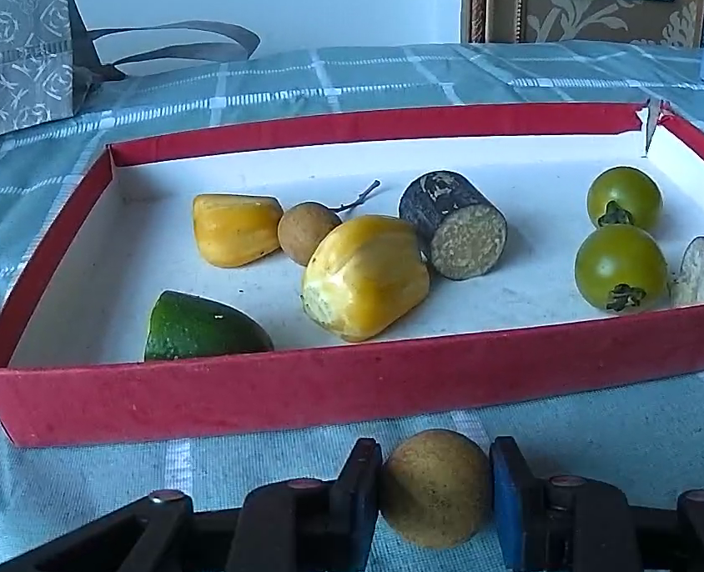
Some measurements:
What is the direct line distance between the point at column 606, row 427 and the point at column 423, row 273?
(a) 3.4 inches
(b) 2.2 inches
a
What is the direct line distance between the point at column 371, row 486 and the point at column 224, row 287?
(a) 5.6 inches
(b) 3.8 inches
a
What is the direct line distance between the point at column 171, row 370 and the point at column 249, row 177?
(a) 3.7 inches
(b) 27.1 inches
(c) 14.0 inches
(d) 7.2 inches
d
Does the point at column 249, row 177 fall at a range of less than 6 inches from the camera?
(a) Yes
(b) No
b
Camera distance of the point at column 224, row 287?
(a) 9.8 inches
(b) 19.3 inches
a
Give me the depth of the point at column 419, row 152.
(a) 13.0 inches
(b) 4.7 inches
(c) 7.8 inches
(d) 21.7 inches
a
